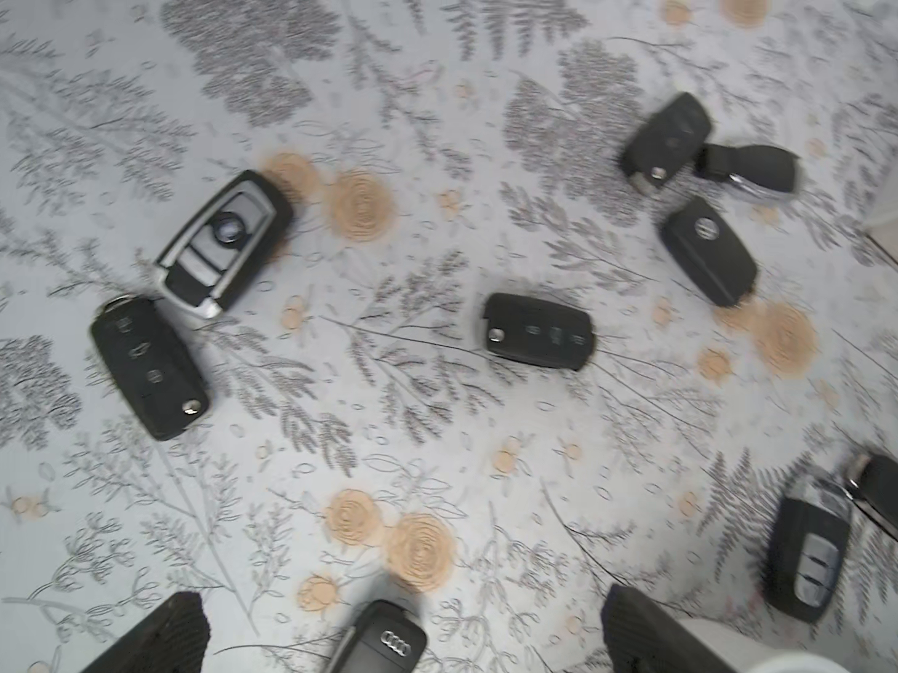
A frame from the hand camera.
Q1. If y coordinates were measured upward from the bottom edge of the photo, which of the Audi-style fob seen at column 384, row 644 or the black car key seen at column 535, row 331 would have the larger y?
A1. The black car key

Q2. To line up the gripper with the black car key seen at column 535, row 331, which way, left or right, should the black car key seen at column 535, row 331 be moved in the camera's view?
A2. Left

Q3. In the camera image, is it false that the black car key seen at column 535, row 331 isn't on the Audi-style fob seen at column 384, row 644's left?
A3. No

